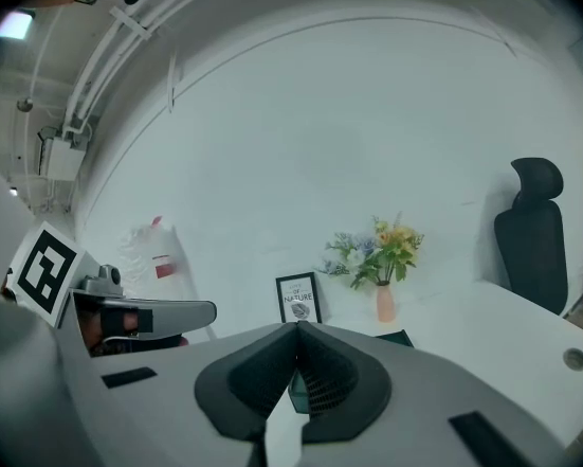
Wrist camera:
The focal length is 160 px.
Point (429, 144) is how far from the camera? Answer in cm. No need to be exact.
44 cm
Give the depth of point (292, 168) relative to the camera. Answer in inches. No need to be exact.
23 in
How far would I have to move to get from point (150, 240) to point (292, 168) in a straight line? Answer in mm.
731 mm
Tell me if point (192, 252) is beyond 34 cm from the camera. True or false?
true
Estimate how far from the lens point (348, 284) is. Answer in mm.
540 mm
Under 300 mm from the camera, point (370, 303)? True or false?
false
